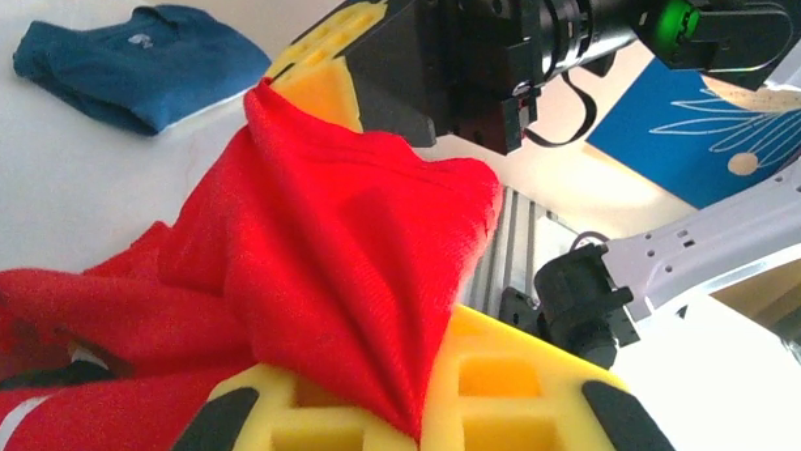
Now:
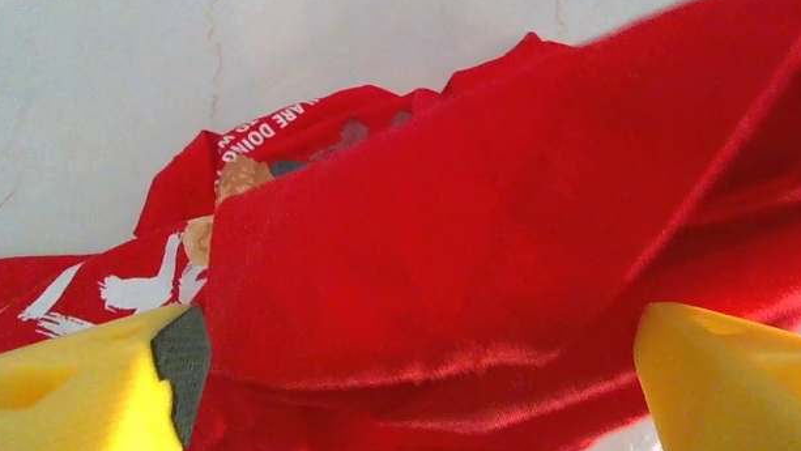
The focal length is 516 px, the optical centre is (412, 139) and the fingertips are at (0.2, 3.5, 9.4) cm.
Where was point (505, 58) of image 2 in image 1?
[132, 248]
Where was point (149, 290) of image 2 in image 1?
out of view
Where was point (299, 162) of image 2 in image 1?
out of view
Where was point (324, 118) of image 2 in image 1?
out of view
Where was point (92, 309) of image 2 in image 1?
out of view
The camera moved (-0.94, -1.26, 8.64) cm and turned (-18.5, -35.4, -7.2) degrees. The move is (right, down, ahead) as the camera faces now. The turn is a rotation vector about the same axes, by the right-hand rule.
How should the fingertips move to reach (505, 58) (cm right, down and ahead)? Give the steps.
Match in image 1: (132, 248)
Lens distortion: small, but there's too little parallax to triangulate reliably
Depth by eye ≈ 33.9 cm
Right of the camera = (x − centre x) × depth ÷ focal length = (505 − 412) × 33.9 ÷ 516 = 6.1 cm
Down from the camera = (y − centre y) × depth ÷ focal length = (58 − 139) × 33.9 ÷ 516 = -5.3 cm
Offset = (right, down, depth) − fingertips = (6.1, -5.3, 33.9) − (0.2, 3.5, 9.4) = (5.9, -8.8, 24.5) cm
Is that point where the fingertips would close? no
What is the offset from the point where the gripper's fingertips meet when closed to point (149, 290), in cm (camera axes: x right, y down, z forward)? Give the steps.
Match in image 1: out of view, so can't triangulate
Depth by eye ≈ 24.5 cm
Right of the camera ≈ -12.6 cm
Down from the camera ≈ 7.3 cm
Offset = (right, down, depth) − fingertips = (-12.6, 7.3, 24.5) − (0.2, 3.5, 9.4) = (-12.8, 3.8, 15.1) cm
Is that point where the fingertips would close? no
